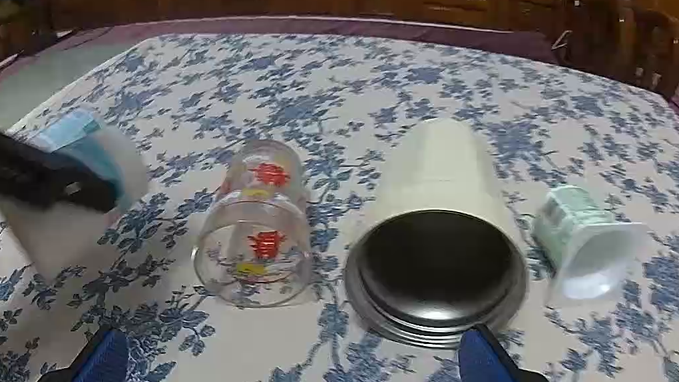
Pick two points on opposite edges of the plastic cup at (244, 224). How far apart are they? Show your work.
True size ≈ 5.7 cm
Edges: (203, 228), (306, 219)
Apparent size = √((306 − 203)² + (228 − 219)²) = 103 px
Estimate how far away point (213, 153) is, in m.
0.382
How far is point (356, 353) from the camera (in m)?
0.213
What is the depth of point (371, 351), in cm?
21.3
